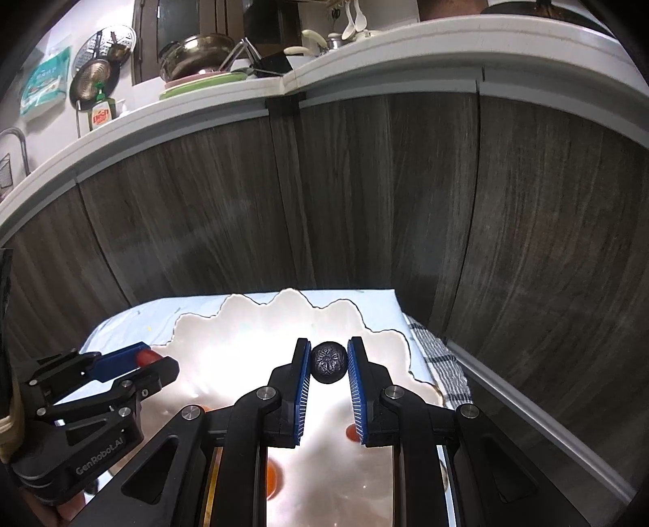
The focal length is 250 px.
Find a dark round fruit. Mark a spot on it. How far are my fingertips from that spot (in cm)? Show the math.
Where the fingertips would meet: at (330, 347), depth ~ 12.9 cm
Dark round fruit: at (328, 361), depth ~ 11.4 cm
Forward = object depth - fingertip depth = 11.4 - 12.9 = -1.5 cm
Right of the fingertips ~ -0.1 cm
Down from the fingertips ~ 0.3 cm
Straight-line distance = sqrt(forward**2 + right**2 + down**2) = sqrt((-1.5)**2 + (-0.1)**2 + 0.3**2) = 1.5 cm
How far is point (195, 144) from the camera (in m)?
0.360
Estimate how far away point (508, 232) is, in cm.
19.1
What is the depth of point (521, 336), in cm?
21.1
